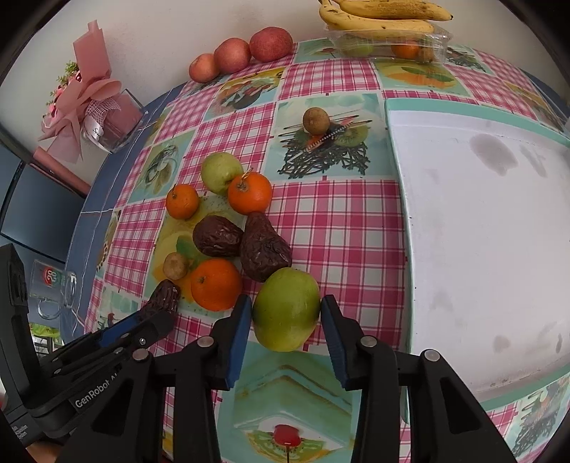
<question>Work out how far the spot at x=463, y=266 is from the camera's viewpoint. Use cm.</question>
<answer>Depth: 10.7 cm.</answer>
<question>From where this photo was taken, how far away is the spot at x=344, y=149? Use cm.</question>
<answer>17.1 cm, roughly.</answer>
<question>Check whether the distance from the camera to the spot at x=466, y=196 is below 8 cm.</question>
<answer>No</answer>
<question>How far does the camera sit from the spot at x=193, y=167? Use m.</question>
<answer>Around 0.233 m.</answer>
